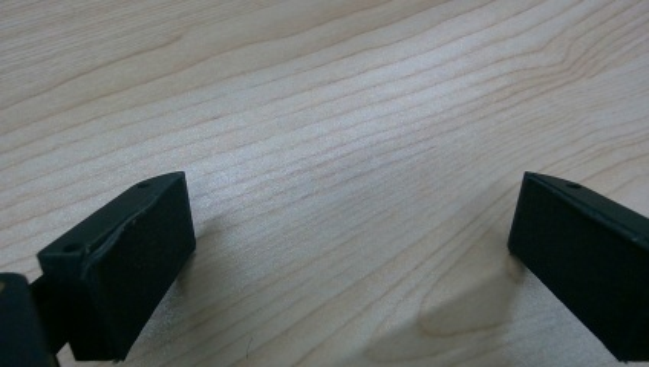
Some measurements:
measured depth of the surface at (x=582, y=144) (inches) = 5.5
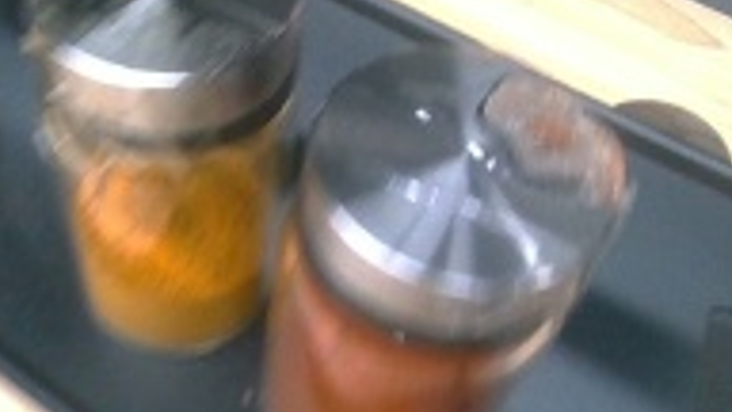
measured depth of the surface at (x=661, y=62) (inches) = 15.6
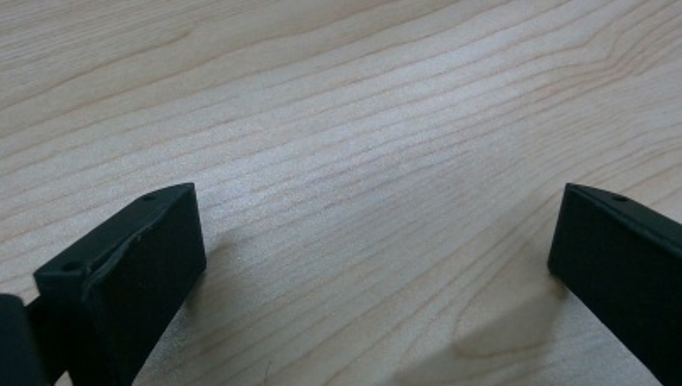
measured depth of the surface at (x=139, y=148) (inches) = 5.4
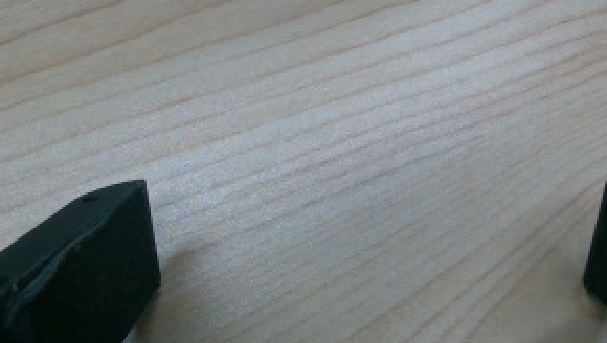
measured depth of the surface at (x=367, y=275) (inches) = 4.7
